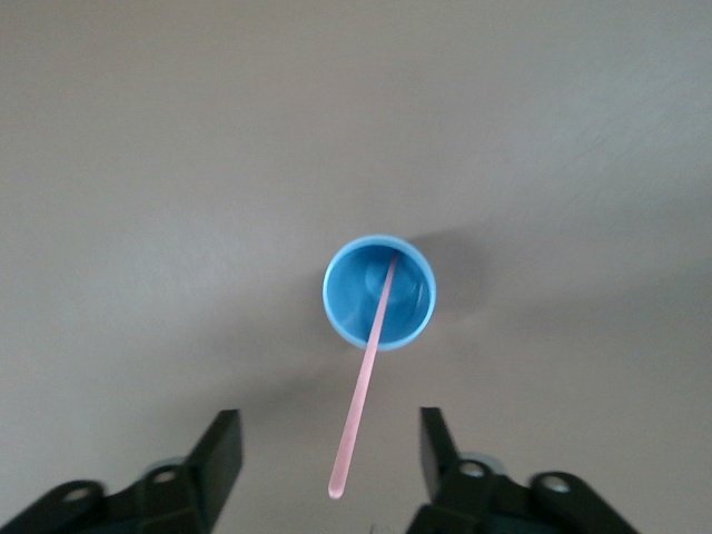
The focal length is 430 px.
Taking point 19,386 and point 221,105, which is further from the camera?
point 19,386

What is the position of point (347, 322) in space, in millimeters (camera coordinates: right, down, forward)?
(-8, 41, 336)

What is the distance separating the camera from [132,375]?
0.465 meters

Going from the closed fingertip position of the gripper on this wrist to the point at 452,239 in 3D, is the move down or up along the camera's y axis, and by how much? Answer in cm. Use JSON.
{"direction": "up", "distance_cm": 8.6}

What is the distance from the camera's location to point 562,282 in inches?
14.99

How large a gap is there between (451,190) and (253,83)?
0.215 meters

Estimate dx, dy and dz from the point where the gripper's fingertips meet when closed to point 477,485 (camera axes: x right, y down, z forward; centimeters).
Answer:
(4.0, -0.7, -5.9)

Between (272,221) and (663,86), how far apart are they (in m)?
0.360

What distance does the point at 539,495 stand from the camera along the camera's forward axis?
0.327ft

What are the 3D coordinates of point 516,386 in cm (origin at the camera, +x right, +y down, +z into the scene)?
(14.6, 10.9, 39.6)

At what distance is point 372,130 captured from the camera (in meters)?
0.397

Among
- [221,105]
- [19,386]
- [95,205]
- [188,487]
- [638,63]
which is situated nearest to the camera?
[188,487]

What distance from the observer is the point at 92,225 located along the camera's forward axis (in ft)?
1.498

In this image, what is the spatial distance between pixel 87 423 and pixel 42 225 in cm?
22.6

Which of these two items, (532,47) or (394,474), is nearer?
(532,47)

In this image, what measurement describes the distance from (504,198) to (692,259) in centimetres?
16.4

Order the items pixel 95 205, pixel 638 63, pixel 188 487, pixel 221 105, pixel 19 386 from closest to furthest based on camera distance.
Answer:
1. pixel 188 487
2. pixel 638 63
3. pixel 221 105
4. pixel 95 205
5. pixel 19 386

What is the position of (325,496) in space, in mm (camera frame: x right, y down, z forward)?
(-34, 234, 439)

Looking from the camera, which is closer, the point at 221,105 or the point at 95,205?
the point at 221,105

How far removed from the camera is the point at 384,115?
39.4 centimetres

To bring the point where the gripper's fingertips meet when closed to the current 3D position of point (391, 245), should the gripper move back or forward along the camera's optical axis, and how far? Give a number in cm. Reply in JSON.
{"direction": "forward", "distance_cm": 14.8}

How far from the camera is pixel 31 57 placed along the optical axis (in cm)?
45.0

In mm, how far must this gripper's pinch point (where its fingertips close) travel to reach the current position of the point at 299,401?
284

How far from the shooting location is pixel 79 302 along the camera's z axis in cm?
46.8

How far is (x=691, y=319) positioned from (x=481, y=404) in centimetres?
19.3

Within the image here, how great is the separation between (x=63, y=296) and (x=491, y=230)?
0.457 m

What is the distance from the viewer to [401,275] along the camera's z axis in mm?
401
